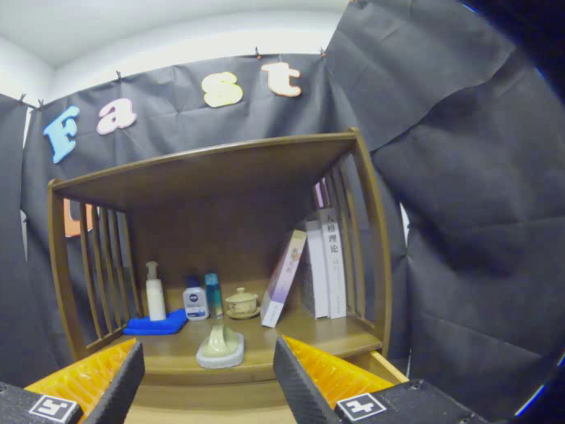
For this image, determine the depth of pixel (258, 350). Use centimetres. 39.7
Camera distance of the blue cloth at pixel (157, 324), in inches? 19.7
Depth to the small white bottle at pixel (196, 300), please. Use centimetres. 61.6
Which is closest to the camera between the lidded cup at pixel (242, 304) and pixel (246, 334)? pixel (246, 334)
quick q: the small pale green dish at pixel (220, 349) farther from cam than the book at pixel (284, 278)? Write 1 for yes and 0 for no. 0
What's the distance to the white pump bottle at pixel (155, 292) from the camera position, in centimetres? 59.6
